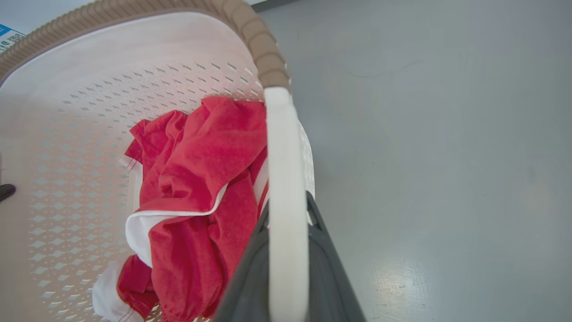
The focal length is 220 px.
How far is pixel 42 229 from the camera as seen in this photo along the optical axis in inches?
7.84

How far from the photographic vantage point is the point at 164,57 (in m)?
0.160

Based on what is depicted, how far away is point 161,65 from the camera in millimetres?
167

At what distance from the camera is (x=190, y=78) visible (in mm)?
175

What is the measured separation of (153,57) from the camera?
0.526ft

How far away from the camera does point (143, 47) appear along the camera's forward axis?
152mm
